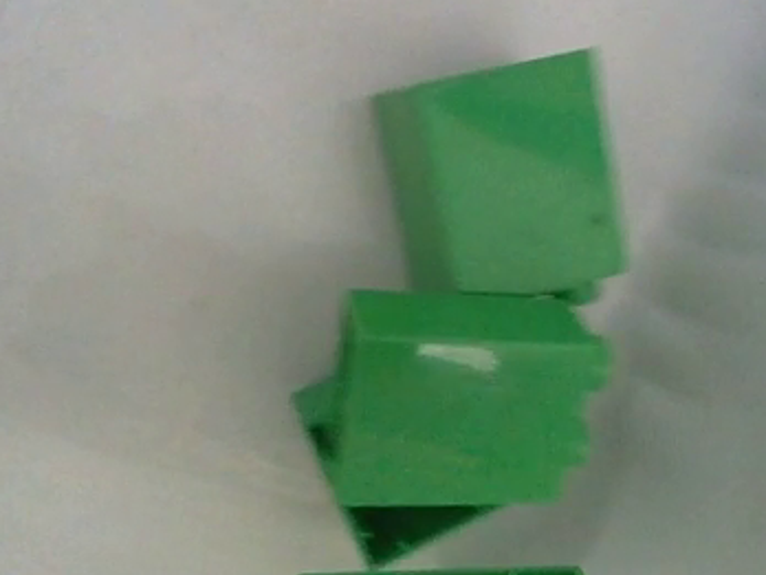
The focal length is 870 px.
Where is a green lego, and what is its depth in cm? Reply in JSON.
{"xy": [496, 153], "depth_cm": 14.0}
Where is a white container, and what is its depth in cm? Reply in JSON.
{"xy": [69, 201], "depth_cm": 15.3}
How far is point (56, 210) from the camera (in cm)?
15.3
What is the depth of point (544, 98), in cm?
14.0
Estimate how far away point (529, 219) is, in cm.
14.5
